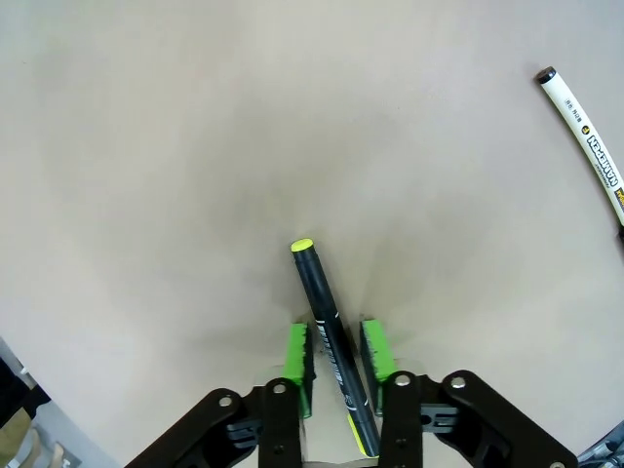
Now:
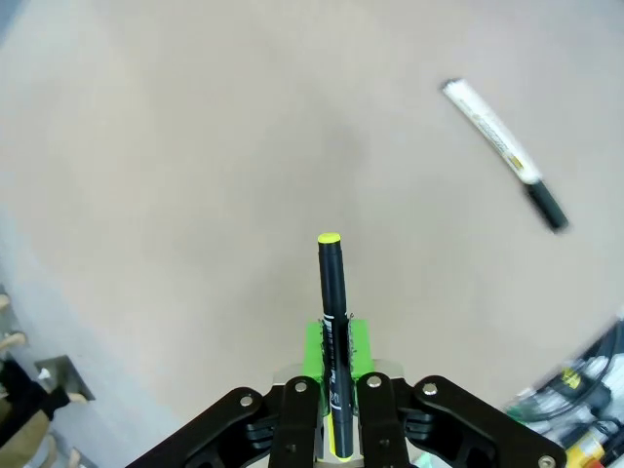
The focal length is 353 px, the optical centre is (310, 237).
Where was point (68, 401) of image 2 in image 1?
[49, 399]
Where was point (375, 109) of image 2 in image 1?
[444, 103]
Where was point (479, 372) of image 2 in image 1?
hidden
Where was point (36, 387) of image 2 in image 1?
[18, 382]
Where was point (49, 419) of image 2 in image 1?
[30, 417]
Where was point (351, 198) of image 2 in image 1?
[395, 243]
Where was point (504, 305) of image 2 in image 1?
[568, 375]
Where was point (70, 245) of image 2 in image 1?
[3, 277]
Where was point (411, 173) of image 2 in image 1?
[489, 207]
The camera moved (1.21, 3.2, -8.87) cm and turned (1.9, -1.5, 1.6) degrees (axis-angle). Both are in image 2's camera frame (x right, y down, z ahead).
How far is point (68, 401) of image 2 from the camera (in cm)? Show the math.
In image 1: (49, 399)
Lens distortion: too large to triangulate
Estimated depth ~ 141.0 cm
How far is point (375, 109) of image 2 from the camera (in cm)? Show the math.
In image 1: (444, 103)
Lens distortion: too large to triangulate
Estimated depth ~ 21.3 cm
